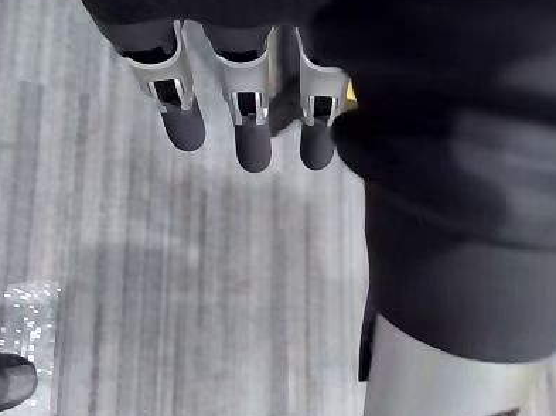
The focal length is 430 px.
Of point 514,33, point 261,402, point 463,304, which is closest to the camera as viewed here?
point 514,33

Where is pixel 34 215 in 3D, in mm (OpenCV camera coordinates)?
(-297, 11, 574)

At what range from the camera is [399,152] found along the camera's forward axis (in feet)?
0.200

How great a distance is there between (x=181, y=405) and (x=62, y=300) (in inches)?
8.13

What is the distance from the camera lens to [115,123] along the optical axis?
63.7 centimetres

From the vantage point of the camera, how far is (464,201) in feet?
0.185

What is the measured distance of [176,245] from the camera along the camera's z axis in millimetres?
638

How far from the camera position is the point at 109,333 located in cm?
58.2

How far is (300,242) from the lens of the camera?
72.7cm

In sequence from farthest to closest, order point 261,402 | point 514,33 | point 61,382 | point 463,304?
point 261,402 > point 61,382 > point 463,304 > point 514,33

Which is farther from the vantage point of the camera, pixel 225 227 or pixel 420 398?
pixel 225 227

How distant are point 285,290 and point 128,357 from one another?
0.793 feet

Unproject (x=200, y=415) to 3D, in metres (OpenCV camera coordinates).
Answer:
(-0.107, 0.289, 0.607)

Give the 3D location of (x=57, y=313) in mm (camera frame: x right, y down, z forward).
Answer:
(-268, 130, 563)

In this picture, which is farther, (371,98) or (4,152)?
(4,152)

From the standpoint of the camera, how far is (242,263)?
2.219ft

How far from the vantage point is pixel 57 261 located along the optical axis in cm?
57.4

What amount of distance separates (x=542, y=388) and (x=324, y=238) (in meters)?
0.704

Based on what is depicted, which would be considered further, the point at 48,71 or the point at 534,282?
the point at 48,71

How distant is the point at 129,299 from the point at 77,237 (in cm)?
10.3

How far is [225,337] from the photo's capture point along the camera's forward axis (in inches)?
25.33

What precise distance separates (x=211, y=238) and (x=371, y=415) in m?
0.576

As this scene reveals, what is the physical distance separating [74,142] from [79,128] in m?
0.021
